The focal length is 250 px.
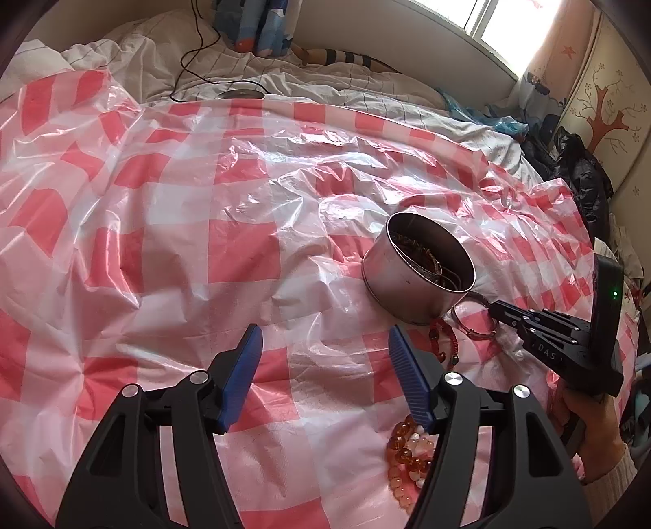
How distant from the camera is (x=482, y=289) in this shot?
0.249m

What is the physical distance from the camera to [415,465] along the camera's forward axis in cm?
12.3

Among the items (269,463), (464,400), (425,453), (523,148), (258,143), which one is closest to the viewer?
(464,400)

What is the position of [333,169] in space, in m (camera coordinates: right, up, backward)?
(0.013, 0.123, -0.305)

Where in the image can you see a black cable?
(194, 52)

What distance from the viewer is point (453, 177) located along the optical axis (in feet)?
1.422

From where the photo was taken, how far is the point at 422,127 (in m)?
0.556

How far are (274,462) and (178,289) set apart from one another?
0.422 feet

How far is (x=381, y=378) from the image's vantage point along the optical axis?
0.163 metres

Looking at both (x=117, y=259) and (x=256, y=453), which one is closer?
(x=256, y=453)

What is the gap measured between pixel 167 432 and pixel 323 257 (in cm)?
18.3

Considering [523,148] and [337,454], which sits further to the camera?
[523,148]

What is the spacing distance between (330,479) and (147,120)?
1.586 feet

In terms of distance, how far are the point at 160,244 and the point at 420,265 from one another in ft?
0.764

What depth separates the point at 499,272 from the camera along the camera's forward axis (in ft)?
0.856

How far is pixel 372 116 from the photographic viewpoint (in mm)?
413

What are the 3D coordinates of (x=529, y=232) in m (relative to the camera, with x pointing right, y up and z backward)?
(0.425, 0.068, -0.385)

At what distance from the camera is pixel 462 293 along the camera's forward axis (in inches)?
6.96
